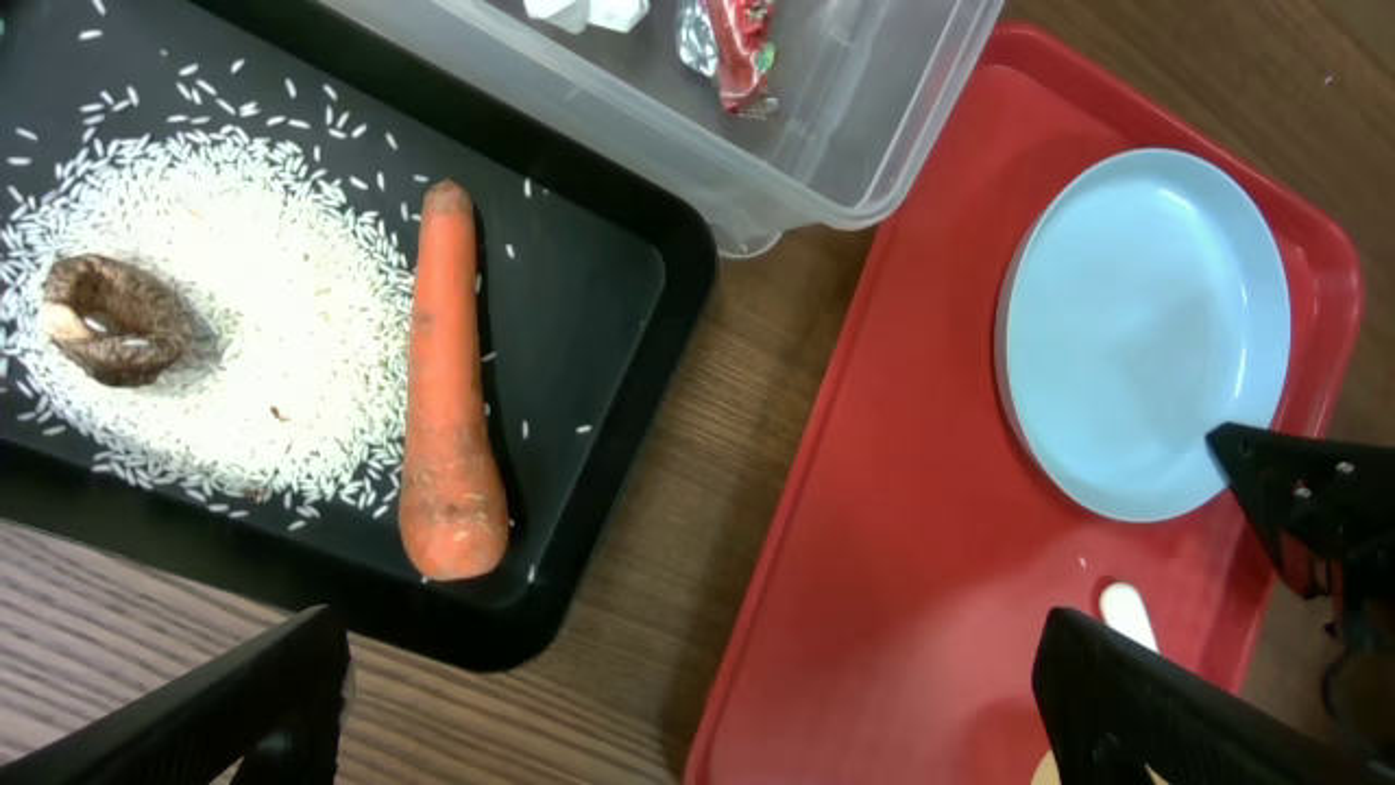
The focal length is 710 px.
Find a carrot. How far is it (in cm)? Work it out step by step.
Position in the image: (452, 520)
Edges: (453, 184), (453, 578)
Span in the image = 578 − 184 = 394 px
True span ≈ 14.5 cm
Depth = focal length × true span / span in the image = 710 × 14.5 / 394 = 26.1 cm
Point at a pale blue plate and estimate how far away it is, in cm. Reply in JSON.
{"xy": [1145, 291], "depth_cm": 37.0}
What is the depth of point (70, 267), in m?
0.224
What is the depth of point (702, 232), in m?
0.266
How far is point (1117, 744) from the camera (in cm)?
8.0
